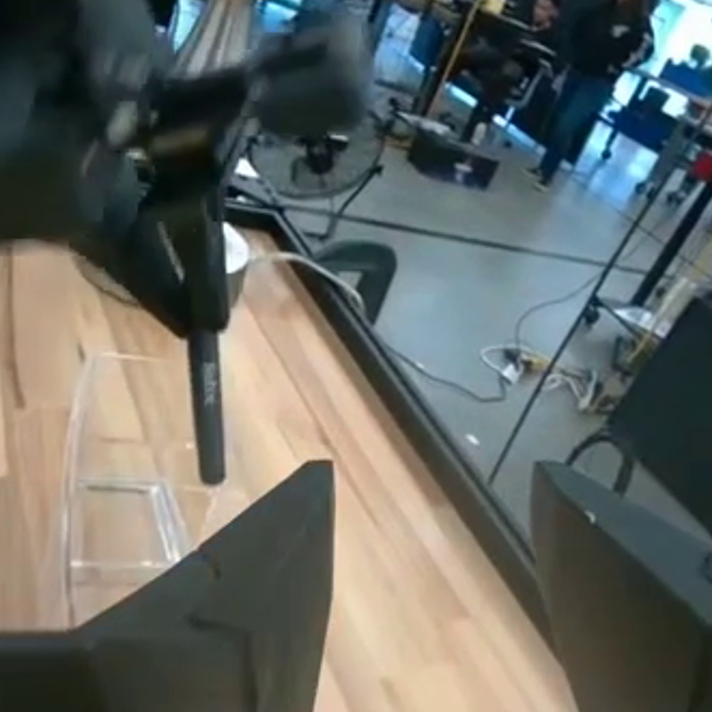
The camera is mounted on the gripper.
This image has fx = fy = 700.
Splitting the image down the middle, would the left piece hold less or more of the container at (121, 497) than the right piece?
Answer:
more
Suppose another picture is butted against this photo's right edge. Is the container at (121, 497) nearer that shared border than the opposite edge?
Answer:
no
